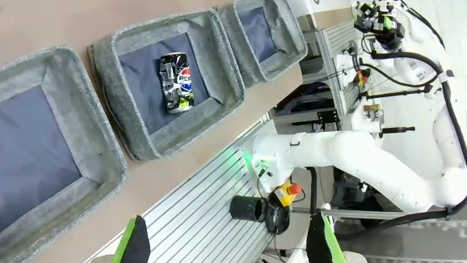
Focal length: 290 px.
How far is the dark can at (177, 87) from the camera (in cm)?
55.5
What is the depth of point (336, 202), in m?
3.730
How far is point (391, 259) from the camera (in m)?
2.623
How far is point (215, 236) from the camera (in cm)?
86.8
